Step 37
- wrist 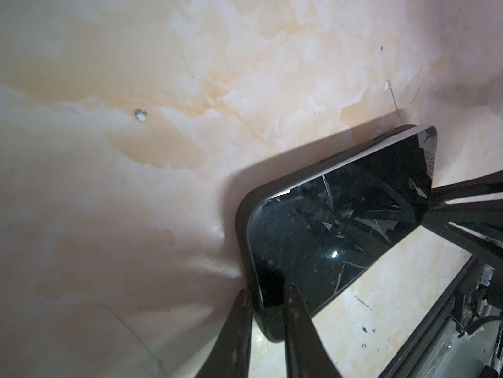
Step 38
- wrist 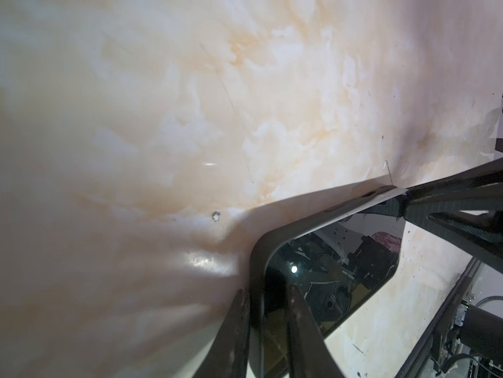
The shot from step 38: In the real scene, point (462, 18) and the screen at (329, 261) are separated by 312 millimeters, point to point.
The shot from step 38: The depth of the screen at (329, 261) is 117 millimeters.
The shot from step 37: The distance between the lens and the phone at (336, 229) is 106 millimeters.
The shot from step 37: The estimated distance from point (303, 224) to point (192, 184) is 51 millimeters.
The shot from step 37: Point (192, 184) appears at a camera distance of 79 millimeters.
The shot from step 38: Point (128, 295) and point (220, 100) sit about 71 millimeters from each other.
